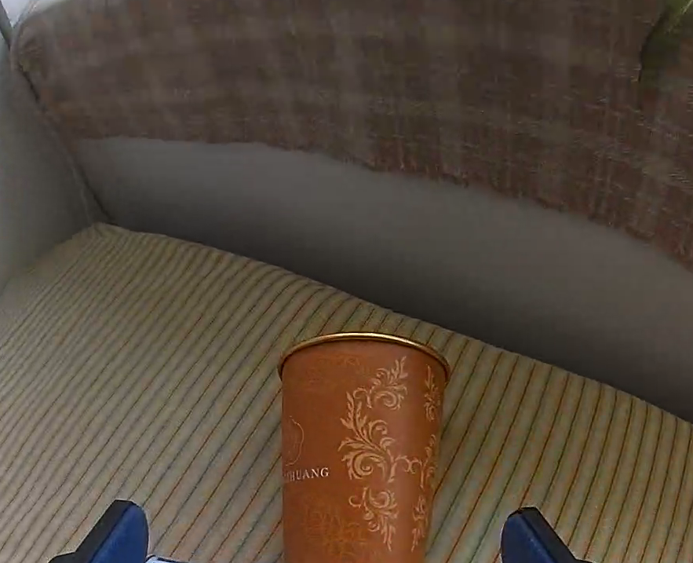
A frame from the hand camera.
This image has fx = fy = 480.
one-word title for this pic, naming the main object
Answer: Cup
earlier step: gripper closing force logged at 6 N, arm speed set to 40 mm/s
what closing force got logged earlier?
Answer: 6 N
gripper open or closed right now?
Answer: The gripper is open.
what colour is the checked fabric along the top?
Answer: reddish brown
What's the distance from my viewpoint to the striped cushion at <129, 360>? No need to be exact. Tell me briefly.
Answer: The striped cushion at <129, 360> has a depth from the camera of 0.27 m.
